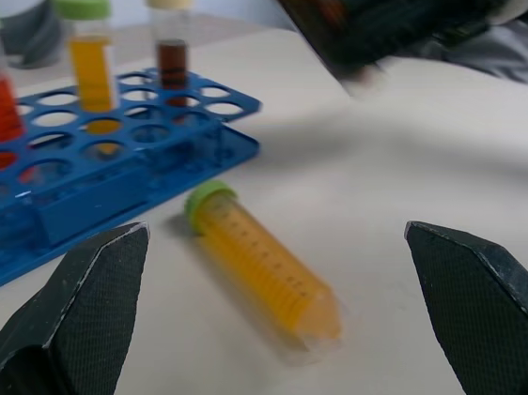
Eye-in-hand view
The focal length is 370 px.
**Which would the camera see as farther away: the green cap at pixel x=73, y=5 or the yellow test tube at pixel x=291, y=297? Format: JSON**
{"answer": "green cap"}

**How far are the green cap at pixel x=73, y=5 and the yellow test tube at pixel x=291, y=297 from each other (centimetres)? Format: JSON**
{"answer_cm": 22.2}

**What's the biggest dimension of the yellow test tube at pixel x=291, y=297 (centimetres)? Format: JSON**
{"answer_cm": 11.5}

